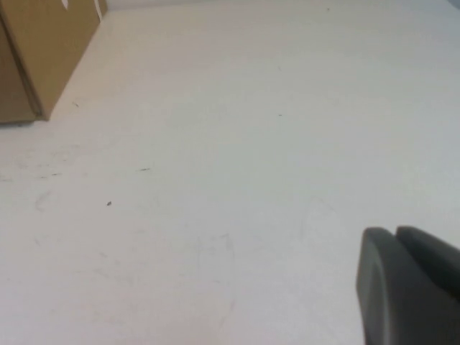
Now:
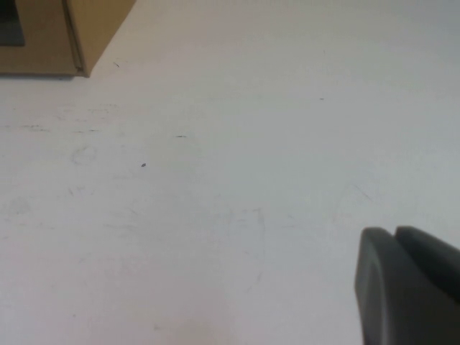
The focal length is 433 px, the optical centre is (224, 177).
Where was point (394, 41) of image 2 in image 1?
[346, 51]
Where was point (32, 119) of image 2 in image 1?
out of view
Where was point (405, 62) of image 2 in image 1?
[357, 72]
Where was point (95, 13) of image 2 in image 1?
[48, 56]
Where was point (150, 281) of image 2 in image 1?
[122, 323]
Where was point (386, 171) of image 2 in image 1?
[347, 181]
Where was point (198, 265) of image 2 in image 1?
[170, 301]
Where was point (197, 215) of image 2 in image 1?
[166, 248]
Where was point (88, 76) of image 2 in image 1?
[47, 120]
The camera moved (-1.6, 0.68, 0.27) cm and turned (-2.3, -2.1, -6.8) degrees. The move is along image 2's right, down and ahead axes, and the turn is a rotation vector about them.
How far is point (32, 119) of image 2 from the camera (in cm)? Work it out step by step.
Match in image 1: out of view, so can't triangulate
Estimated depth ≈ 41.5 cm
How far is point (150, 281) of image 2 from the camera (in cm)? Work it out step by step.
Match in image 1: (122, 323)
Lens distortion: small
With the camera's turn undone = (122, 323) rotated by (2.3, 2.1, 6.8) degrees = (125, 291)
Parallax in x = 125 - 150 = -25 px
Pixels from centre = 125 - 224 = -99 px
Depth = (focal length · move right - pixels from centre · move ahead) / parallax = (433 · (-1.6) - (-99) · 0.27) / (-25) = (-692.8 - (-26.73)) / (-25) = -666.07 / (-25) = 26.6 cm
